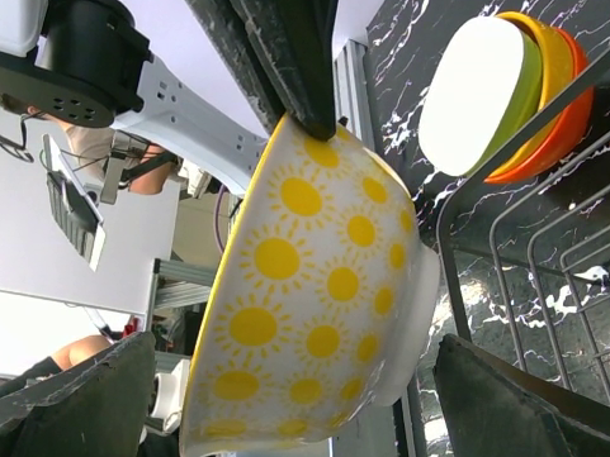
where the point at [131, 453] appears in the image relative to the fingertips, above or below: below
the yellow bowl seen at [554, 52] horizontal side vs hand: right
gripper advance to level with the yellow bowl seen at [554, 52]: 22.2 centimetres
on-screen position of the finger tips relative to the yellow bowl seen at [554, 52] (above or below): below
